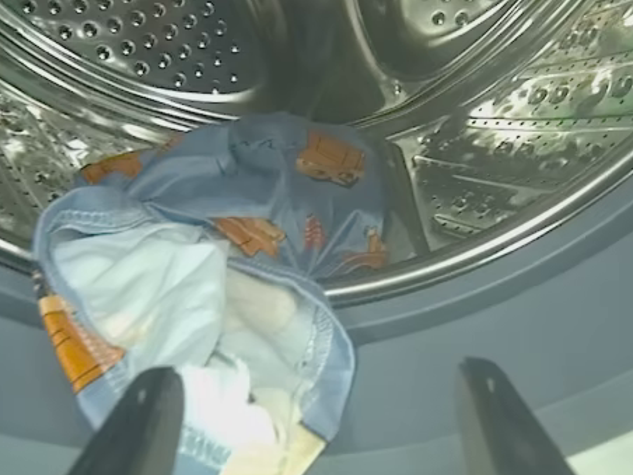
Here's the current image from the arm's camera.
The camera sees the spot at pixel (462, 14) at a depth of 0.438 metres.
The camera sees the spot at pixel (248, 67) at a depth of 0.444 metres.
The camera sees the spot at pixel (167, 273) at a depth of 0.211 metres.
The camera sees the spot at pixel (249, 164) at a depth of 0.338 metres.
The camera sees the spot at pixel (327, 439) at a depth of 0.175 metres.
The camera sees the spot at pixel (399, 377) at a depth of 0.190 metres.
